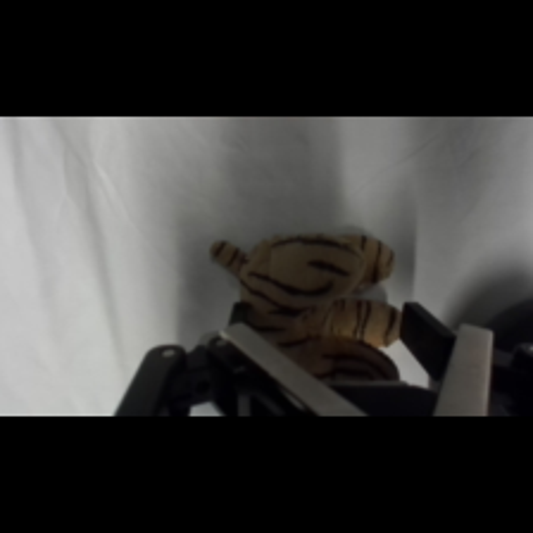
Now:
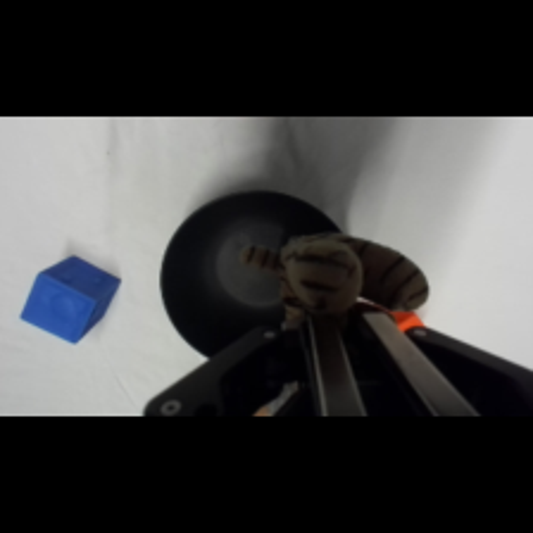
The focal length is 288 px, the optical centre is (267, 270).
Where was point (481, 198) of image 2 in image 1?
out of view
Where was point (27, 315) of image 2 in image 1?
out of view
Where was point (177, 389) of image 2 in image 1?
on the gripper
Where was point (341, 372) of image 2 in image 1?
on the gripper
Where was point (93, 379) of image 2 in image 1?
out of view
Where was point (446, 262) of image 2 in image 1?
out of view
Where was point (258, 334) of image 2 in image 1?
on the gripper
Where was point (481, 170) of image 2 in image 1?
out of view
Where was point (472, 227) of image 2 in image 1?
out of view
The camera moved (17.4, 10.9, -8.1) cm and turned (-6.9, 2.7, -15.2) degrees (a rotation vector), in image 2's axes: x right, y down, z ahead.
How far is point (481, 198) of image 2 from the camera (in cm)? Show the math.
Match in image 1: out of view, so can't triangulate
Depth ≈ 29.4 cm
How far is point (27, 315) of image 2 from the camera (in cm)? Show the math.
Match in image 1: out of view, so can't triangulate
Depth ≈ 26.4 cm
